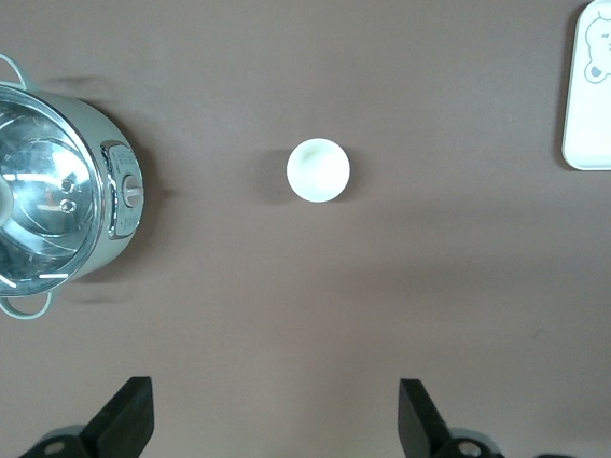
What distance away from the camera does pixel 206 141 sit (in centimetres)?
59.3

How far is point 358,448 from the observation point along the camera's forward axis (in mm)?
671

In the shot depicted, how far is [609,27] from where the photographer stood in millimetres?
562

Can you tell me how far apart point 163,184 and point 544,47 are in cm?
55.9

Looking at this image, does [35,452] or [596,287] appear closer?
[35,452]

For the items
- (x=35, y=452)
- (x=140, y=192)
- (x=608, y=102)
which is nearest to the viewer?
(x=35, y=452)

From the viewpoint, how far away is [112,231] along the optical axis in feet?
1.655

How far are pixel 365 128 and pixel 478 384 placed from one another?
0.434 metres

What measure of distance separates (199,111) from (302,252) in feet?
0.810

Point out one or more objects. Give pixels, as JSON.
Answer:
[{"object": "glass lid", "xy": [35, 202]}]

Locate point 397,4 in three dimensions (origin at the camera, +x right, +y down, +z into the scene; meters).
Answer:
(0.122, -0.298, 0.563)

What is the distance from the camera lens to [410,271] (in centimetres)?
62.2

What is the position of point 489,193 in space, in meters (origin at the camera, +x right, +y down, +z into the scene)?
(0.265, -0.051, 0.603)

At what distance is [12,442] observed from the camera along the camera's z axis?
670 millimetres

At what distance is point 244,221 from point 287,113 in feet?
0.540

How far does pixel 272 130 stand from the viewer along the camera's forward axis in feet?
1.938

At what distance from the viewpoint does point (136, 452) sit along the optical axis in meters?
0.132

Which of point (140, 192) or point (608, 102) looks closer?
point (140, 192)
